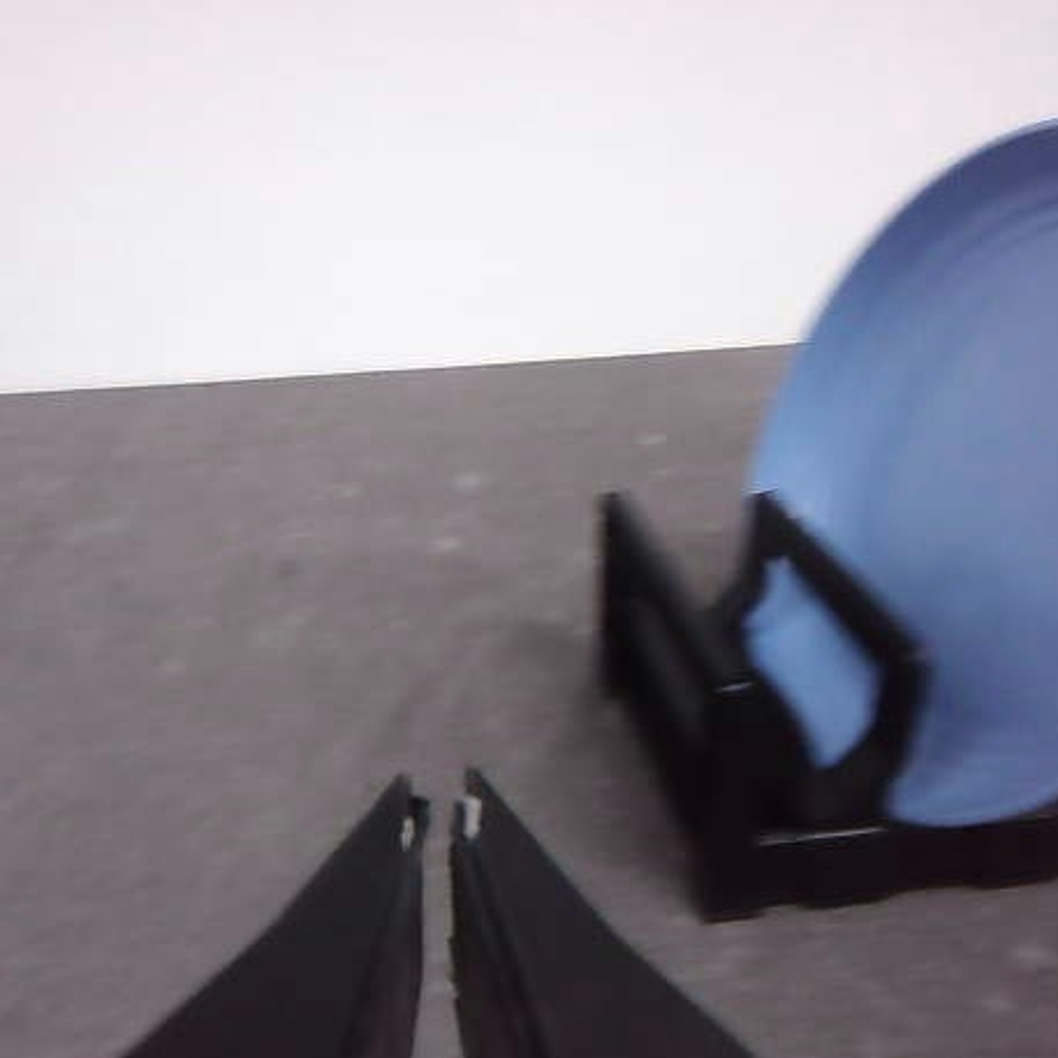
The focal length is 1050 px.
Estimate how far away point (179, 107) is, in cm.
65.3
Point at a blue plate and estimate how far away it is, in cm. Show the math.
Pixel: (954, 434)
Edges: (949, 170), (949, 823)
Span in pixels = 823 − 170 = 653 px
Physical span ≈ 20.1 cm
Distance from the camera = focal length × physical span ÷ span in pixels = 1050 × 20.1 ÷ 653 = 32.3 cm
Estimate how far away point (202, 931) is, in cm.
30.1
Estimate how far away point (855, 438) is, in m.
0.379
